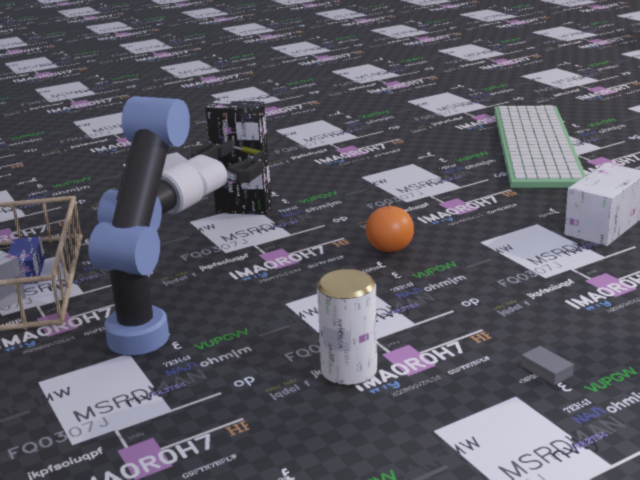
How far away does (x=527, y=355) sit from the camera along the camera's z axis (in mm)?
1068

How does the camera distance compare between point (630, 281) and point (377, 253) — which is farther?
point (377, 253)

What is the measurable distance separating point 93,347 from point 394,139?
0.871m

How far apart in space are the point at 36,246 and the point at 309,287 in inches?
16.37

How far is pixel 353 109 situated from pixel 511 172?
0.528m

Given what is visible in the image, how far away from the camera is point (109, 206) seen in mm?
1214

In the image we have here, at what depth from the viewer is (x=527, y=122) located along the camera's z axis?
1841 millimetres

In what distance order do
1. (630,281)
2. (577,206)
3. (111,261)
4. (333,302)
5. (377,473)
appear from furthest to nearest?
(577,206) → (630,281) → (111,261) → (333,302) → (377,473)

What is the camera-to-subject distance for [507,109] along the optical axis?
1923 millimetres

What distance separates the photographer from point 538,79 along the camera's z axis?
7.151 ft

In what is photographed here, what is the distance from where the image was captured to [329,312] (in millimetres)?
1018

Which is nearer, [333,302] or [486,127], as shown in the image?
[333,302]

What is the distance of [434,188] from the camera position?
62.58 inches

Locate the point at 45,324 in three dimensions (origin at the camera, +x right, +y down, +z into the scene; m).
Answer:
(-0.363, 0.112, 1.209)

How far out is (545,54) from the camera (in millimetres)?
2390

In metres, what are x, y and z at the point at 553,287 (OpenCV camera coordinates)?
(0.319, 0.065, 1.248)

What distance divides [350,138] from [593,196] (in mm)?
629
